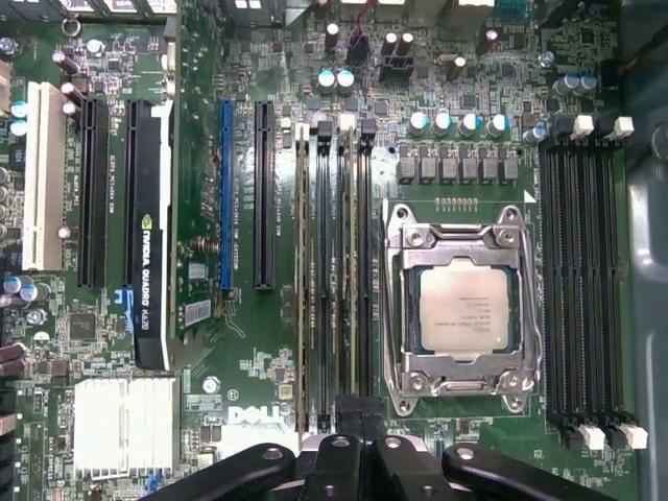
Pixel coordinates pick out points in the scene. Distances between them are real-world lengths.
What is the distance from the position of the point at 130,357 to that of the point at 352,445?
13.3cm

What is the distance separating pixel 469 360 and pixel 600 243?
0.092 meters

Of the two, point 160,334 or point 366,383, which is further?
point 366,383

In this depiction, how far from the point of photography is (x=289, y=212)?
20.3 cm

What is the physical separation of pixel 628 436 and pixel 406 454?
0.491 feet

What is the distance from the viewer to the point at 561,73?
0.215 meters

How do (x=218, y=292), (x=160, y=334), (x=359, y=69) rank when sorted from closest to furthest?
(x=160, y=334)
(x=218, y=292)
(x=359, y=69)

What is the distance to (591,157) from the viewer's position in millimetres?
208

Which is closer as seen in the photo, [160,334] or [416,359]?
[160,334]

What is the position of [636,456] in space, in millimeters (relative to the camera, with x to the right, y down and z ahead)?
(153, 101, 206)

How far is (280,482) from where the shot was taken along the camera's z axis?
0.096 metres

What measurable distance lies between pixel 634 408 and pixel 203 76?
9.87 inches

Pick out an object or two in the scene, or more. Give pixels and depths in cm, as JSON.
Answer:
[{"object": "square metal CPU socket", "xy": [464, 313], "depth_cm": 19.8}, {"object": "green motherboard", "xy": [271, 344], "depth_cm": 20.0}]

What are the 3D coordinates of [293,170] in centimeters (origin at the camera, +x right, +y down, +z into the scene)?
(-1.9, -4.3, 20.5)

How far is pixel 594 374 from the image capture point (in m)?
0.202

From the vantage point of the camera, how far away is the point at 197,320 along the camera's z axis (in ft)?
0.501

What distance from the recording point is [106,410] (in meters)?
0.185

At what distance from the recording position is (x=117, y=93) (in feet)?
0.662
